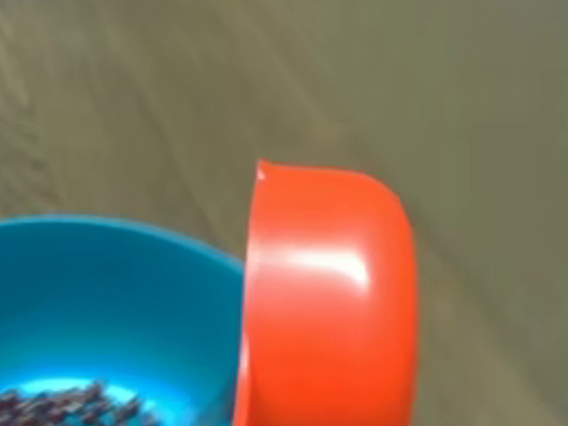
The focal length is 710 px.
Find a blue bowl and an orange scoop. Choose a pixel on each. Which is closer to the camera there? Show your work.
Blue bowl: pixel (49, 302), depth ≈ 26.5 cm
Orange scoop: pixel (326, 385), depth ≈ 11.1 cm
Compare the depths: 11.1 < 26.5
Closer: orange scoop
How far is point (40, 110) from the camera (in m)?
0.487
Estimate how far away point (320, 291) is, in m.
0.112
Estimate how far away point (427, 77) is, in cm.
50.7
